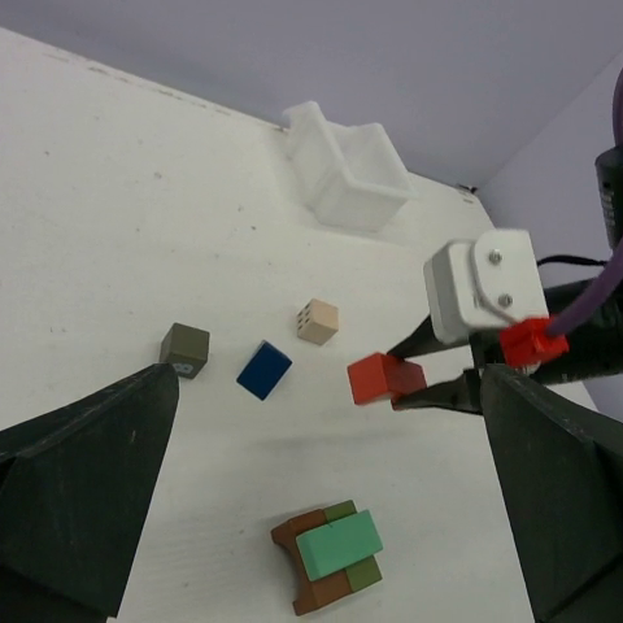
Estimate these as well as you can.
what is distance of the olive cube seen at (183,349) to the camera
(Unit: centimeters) about 37.7 centimetres
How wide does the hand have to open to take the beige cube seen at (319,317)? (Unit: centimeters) about 4.0 centimetres
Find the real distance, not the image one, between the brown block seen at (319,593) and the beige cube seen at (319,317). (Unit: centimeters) about 23.7 centimetres
